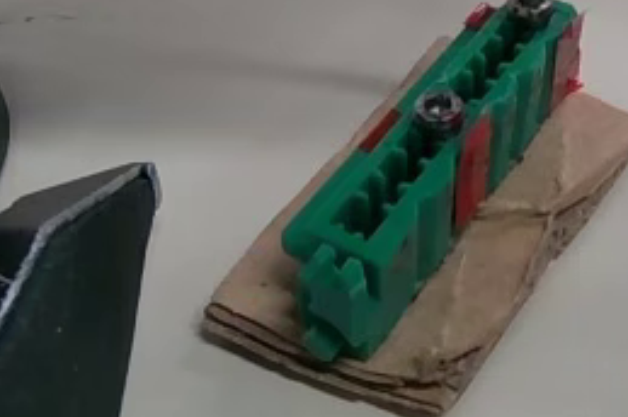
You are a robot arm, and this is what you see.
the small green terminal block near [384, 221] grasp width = 1.4 centimetres
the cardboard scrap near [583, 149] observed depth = 11.4 centimetres
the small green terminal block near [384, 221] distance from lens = 9.2 centimetres
